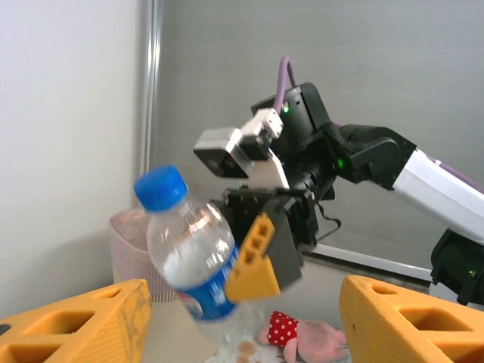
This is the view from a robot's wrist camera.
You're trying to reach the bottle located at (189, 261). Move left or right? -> Left!
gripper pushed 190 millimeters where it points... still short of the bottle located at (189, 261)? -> no
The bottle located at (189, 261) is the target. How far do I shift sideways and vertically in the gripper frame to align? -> Left: 35 millimeters and down: 59 millimeters
